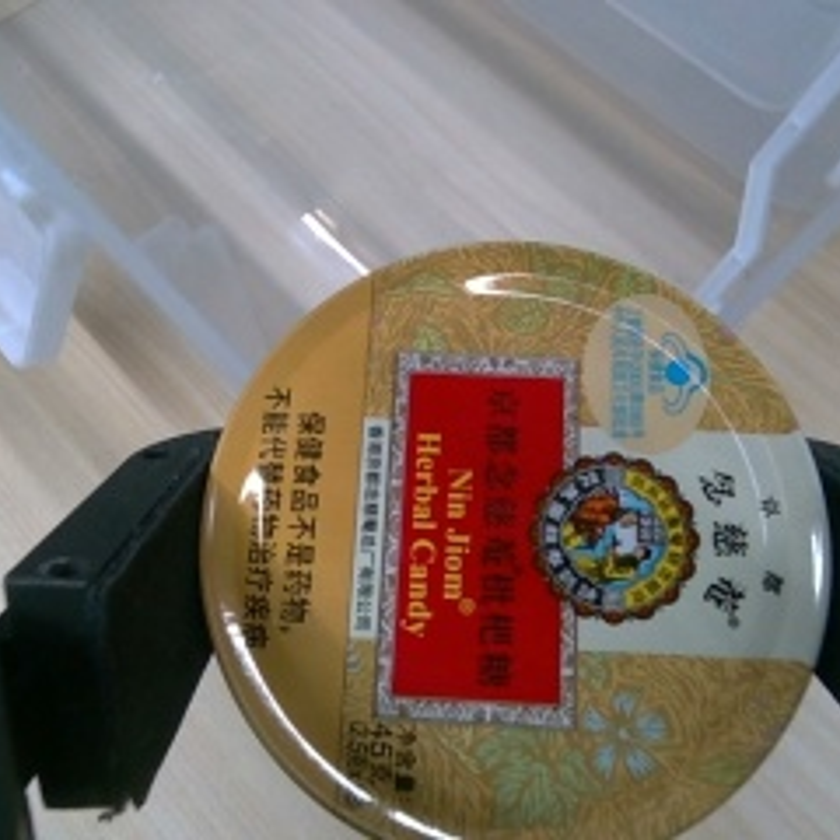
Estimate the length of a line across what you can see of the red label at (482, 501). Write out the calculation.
True size ≈ 3.1 cm
Edge pixels: (475, 697), (487, 375)
Apparent size = √((487 - 475)² + (697 - 375)²) = 322 px
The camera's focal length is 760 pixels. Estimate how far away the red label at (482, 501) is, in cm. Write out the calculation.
Depth = focal length × true size / apparent size = 760 × 3.1 / 322 = 7.3 cm
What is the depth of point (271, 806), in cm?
21.4
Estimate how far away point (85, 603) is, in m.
0.061
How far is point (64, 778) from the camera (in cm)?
6.6
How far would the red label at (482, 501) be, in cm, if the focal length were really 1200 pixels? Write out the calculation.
Depth = focal length × true size / apparent size = 1200 × 3.1 / 322 = 11.6 cm
